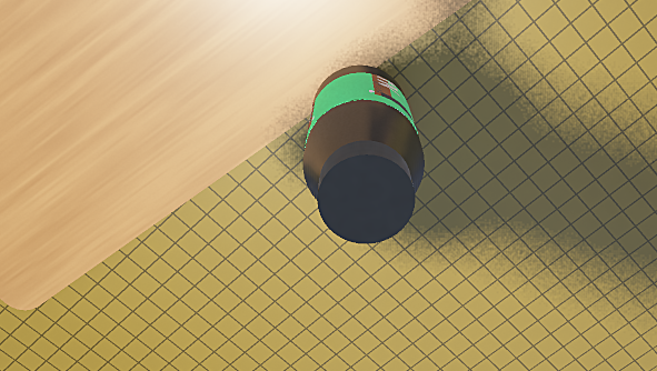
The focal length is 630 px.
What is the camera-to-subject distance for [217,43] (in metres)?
0.269

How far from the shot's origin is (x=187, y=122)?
284 millimetres

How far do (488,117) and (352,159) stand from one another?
4.60 inches

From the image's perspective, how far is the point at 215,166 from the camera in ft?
0.956

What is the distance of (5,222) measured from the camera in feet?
1.002

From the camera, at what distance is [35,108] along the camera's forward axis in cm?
28.3

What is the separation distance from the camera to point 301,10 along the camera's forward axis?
26.3cm

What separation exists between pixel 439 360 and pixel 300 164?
13.2 cm

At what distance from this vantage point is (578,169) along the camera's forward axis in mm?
290

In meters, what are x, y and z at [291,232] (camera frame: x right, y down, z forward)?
(-0.018, 0.023, 0.307)

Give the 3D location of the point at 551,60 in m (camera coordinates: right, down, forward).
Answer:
(0.098, -0.055, 0.270)

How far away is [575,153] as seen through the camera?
287 millimetres
